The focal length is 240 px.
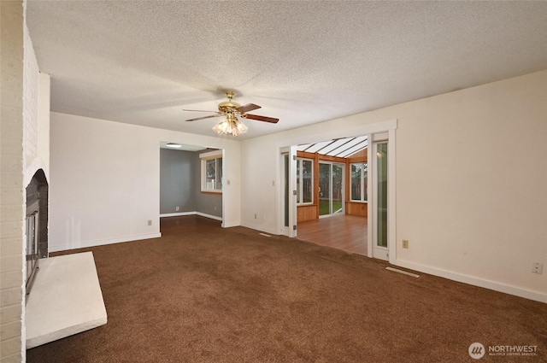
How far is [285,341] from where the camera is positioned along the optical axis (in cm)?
190

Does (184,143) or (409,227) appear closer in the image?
(409,227)

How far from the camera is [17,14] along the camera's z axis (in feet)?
4.52

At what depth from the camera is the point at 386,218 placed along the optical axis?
390 centimetres

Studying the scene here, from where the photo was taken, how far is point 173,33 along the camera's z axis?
1.96m

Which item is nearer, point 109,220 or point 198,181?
point 109,220

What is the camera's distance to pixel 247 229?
6297 mm

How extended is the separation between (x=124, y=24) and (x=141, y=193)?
13.3ft

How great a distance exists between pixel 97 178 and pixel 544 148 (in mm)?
6698

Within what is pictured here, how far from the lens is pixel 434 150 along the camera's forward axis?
10.8ft

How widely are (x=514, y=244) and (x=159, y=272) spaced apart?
14.3 feet

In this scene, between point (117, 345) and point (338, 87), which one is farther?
point (338, 87)

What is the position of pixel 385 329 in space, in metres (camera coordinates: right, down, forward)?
(0.96, 1.26, 2.05)

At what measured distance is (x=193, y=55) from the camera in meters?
2.28

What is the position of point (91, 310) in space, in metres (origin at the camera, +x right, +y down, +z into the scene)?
(-1.40, 0.99, 1.85)

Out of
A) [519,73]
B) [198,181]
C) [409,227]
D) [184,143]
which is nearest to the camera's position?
[519,73]

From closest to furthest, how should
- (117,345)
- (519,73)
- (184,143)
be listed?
(117,345) < (519,73) < (184,143)

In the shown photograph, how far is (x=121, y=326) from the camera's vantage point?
2.08 meters

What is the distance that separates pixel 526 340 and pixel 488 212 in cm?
144

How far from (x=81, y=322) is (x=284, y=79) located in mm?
2880

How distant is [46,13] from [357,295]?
12.1 ft

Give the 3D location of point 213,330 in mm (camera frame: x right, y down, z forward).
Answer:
(-509, 1264, 2027)

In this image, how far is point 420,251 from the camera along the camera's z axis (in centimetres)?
343
